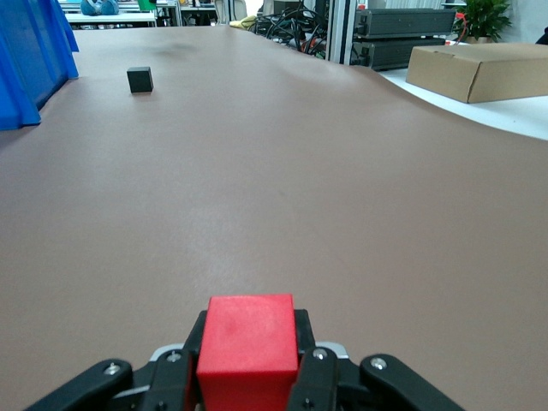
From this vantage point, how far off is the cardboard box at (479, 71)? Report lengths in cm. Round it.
53
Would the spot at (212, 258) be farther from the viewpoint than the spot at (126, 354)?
Yes
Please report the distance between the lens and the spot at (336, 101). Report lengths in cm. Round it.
53
